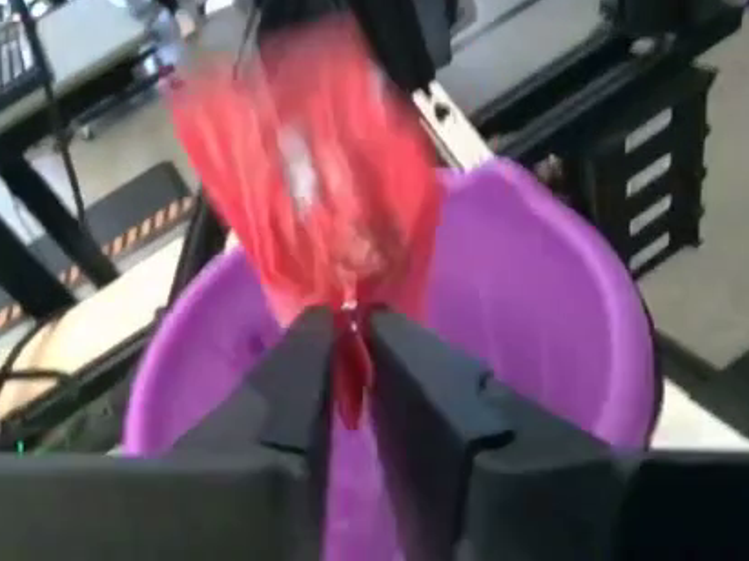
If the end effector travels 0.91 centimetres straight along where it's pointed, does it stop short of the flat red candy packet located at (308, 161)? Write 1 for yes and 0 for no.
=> 1
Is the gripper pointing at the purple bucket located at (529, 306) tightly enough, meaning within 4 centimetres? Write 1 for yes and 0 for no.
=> 0
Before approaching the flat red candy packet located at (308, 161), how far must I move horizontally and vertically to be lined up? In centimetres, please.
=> left 1 centimetre; up 3 centimetres
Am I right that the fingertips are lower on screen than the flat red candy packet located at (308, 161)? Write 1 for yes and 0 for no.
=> 1
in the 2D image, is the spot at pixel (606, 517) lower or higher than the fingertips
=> lower
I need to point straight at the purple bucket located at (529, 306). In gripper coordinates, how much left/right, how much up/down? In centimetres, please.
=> right 8 centimetres; down 4 centimetres
